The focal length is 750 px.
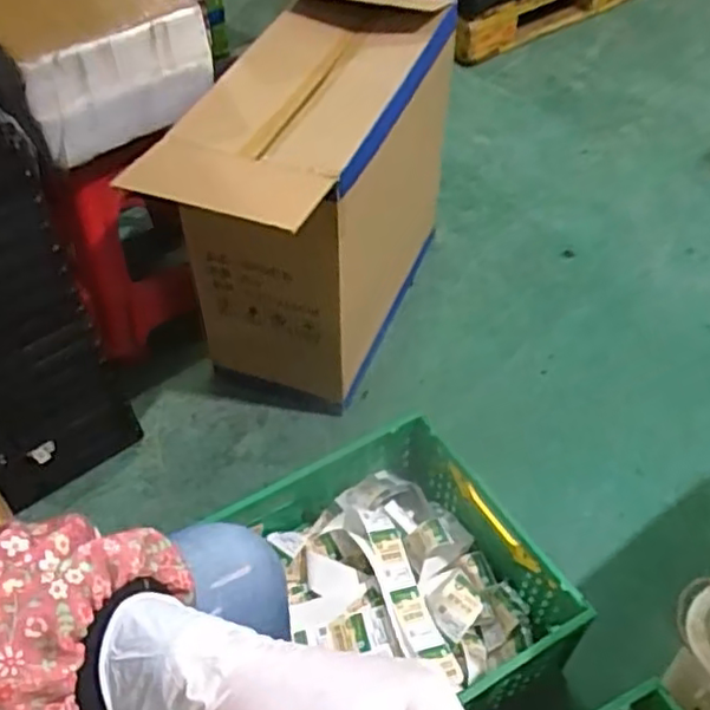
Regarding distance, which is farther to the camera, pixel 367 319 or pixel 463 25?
pixel 463 25

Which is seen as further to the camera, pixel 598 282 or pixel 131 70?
pixel 598 282

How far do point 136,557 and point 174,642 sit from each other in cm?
4.3

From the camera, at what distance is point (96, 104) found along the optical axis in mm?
1174

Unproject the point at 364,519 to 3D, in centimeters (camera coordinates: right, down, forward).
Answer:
(1.4, 24.7, 112.1)

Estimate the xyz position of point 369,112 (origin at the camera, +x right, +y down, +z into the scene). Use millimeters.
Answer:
(20, -355, 1124)

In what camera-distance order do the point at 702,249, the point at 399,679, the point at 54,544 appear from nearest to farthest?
the point at 399,679, the point at 54,544, the point at 702,249

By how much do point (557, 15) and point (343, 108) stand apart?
4.355ft

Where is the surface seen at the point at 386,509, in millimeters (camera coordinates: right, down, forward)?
(50, 243, 1172)

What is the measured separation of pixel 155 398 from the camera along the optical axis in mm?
1442

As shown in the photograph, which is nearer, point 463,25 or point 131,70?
point 131,70

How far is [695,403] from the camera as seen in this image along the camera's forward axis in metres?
1.401

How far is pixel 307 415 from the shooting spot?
141.7 cm

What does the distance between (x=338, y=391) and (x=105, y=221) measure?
0.521m

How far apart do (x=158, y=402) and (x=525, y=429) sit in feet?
2.279

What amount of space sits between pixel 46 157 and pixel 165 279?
1.238 ft

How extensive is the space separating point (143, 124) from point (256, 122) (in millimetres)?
206

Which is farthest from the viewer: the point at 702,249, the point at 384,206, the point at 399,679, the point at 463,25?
the point at 463,25

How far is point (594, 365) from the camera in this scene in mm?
1464

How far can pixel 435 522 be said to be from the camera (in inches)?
45.34

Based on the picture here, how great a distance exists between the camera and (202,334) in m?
1.497

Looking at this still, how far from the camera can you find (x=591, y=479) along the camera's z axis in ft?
4.300

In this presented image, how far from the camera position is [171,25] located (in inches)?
46.14
